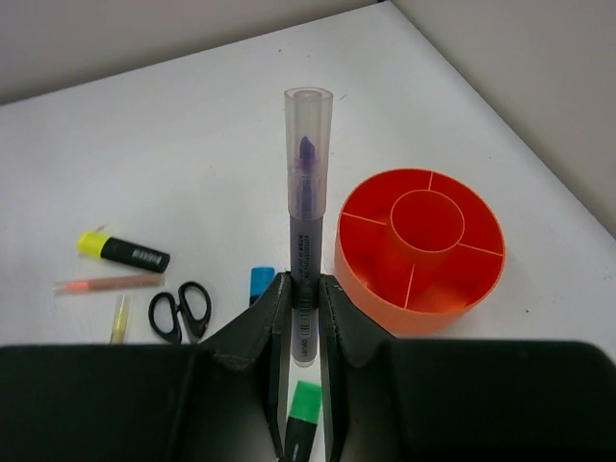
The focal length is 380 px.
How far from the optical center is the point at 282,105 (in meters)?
0.552

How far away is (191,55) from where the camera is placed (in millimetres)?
616

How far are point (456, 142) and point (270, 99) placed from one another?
272 millimetres

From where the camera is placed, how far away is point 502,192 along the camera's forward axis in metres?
0.474

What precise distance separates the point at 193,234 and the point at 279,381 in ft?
1.252

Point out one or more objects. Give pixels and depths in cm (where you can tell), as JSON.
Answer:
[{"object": "organiser", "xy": [377, 295]}, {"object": "purple pen", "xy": [306, 221], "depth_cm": 11.5}]

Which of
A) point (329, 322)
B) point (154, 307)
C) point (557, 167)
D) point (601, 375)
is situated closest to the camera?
point (601, 375)

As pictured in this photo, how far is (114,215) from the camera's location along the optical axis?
0.461 meters

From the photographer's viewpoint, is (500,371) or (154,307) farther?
(154,307)

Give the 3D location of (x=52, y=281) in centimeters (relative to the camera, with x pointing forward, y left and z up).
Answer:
(41.8, 28.1, -5.8)

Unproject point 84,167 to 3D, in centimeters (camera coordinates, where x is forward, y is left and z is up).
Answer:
(49.9, 29.3, 8.2)

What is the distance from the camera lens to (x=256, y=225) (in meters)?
0.453

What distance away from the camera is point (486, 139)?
518mm

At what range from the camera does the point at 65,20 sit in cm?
52.8

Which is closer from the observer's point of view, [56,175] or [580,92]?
[580,92]

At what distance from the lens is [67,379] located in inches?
1.26

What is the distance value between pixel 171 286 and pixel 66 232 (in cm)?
15.5

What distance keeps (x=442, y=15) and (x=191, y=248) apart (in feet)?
1.694
